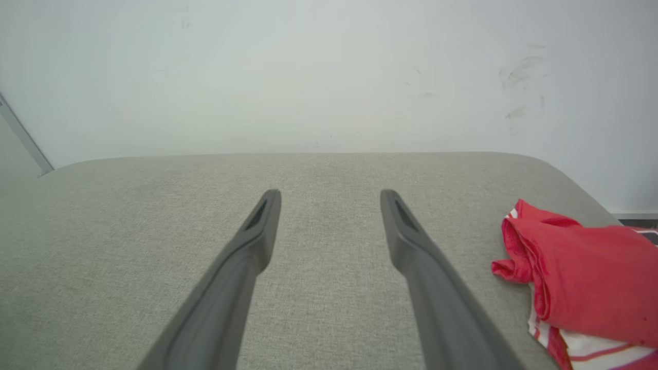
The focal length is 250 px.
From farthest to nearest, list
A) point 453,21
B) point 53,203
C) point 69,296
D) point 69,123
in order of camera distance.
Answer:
point 69,123 → point 453,21 → point 53,203 → point 69,296

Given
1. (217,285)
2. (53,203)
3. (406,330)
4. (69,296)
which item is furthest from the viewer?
(53,203)

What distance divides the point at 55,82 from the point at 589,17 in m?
1.319

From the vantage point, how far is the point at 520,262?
23.3 centimetres

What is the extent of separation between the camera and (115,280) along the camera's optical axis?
27.0cm

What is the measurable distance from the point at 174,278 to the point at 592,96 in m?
0.859

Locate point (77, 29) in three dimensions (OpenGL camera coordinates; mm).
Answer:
(-629, 383, -591)

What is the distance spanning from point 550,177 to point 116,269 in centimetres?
63.3

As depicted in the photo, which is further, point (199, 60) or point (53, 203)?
point (199, 60)

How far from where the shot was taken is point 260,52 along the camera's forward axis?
576mm

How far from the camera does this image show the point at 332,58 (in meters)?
0.565

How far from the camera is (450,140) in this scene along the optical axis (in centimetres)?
63.1

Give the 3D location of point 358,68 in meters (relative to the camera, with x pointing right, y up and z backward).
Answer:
(0.068, 0.258, -0.570)

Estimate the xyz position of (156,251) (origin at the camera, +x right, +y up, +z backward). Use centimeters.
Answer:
(-20.8, -8.5, -30.1)

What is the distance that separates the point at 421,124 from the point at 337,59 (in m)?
0.254

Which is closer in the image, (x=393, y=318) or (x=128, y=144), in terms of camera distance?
(x=393, y=318)

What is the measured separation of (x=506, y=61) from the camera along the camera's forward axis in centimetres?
52.6

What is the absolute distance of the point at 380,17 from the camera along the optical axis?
513mm

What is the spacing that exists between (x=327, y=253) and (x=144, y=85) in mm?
695

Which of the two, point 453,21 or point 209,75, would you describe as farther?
point 209,75

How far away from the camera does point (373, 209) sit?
0.336 m

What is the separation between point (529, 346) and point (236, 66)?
69.2cm

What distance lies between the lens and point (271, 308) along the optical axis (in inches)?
9.25
